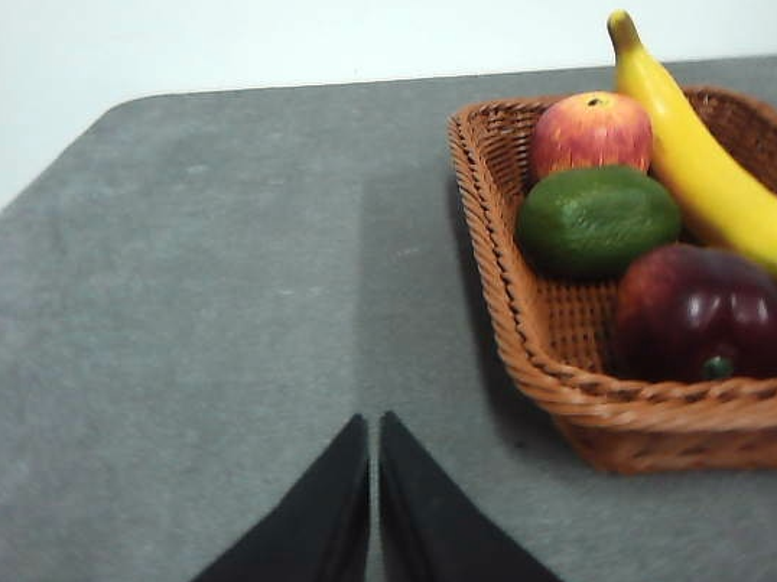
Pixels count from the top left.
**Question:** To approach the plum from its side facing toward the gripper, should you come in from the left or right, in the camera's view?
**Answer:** left

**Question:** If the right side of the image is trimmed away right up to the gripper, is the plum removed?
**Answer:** yes

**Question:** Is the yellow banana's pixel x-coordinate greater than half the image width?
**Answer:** yes

